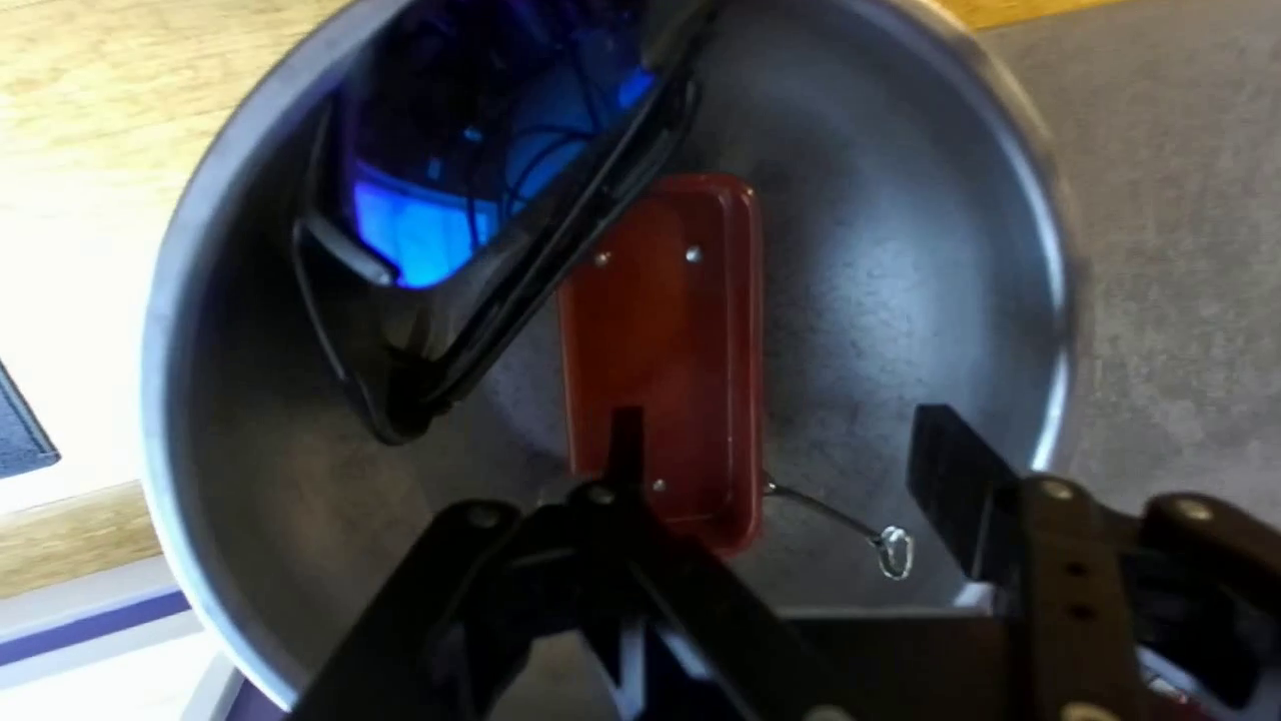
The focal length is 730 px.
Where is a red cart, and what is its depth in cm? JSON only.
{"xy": [655, 350], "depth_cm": 20.1}
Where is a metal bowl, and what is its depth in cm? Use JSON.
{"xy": [880, 251], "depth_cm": 20.3}
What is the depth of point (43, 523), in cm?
107.5
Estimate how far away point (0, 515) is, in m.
1.058
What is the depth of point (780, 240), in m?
0.210
